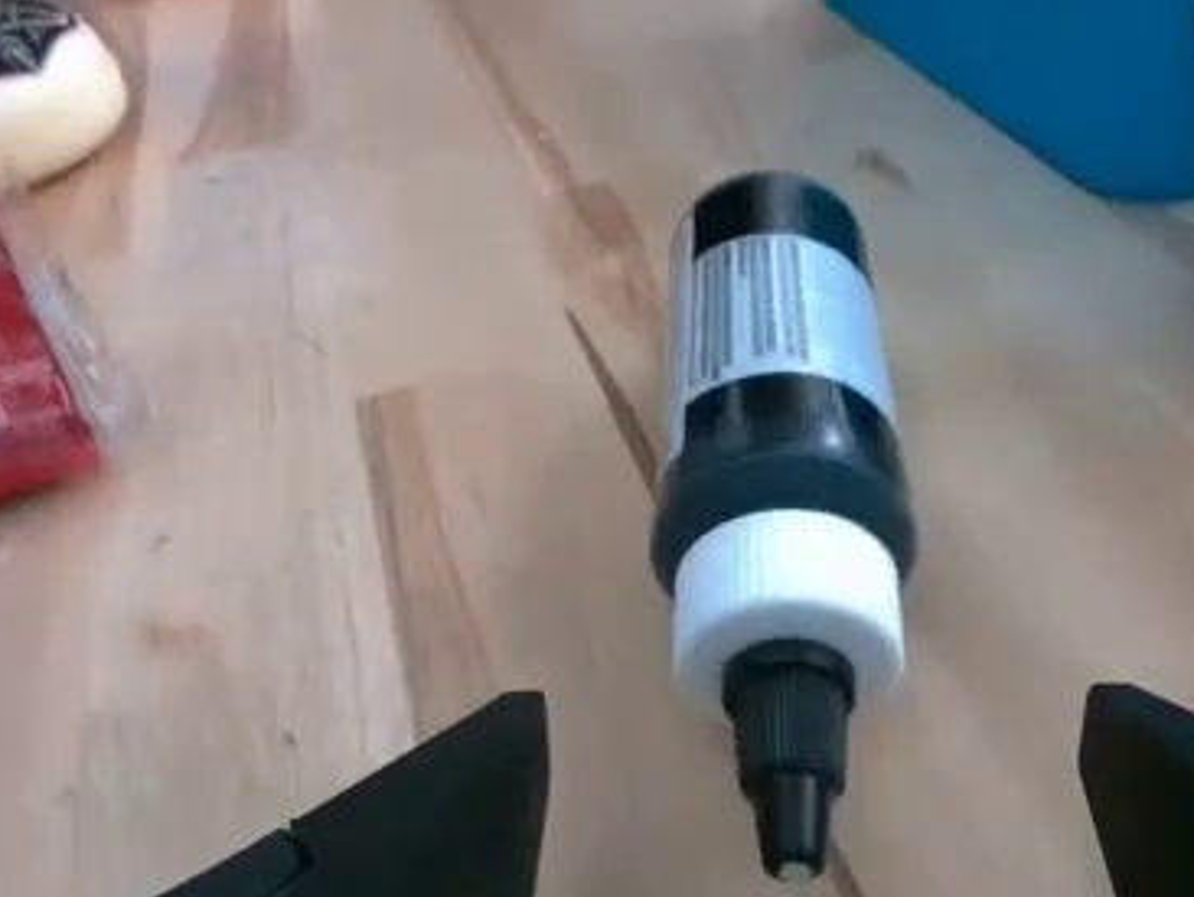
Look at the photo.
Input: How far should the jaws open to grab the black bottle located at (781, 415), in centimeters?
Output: 3.2 centimeters
